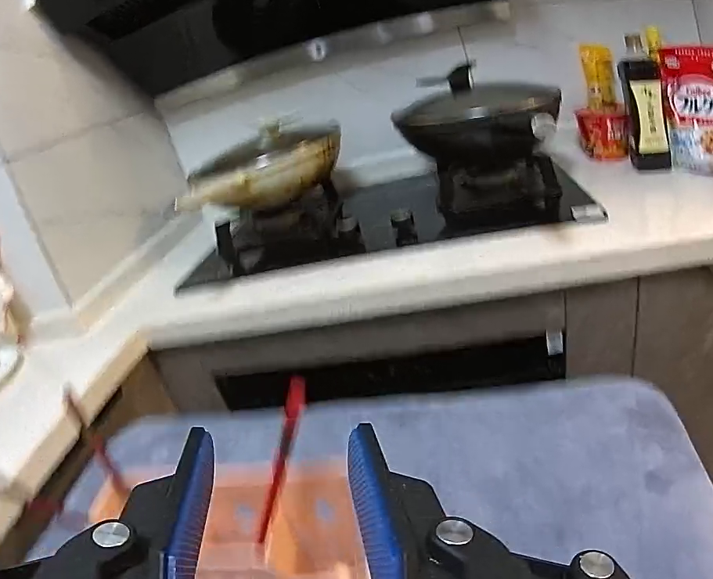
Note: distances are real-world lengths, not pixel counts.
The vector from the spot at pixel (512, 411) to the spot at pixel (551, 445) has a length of 6.5 centimetres.
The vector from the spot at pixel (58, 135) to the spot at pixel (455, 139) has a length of 74.2 centimetres.
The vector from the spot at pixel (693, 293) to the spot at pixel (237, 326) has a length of 71.4 centimetres.
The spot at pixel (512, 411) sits 47.9 centimetres from the camera.
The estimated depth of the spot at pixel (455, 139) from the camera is 75.8 centimetres.
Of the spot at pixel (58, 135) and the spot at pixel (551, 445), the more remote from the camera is the spot at pixel (58, 135).
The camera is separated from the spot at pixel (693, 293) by 60.9 centimetres.
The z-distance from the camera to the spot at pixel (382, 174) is 115.6 centimetres.
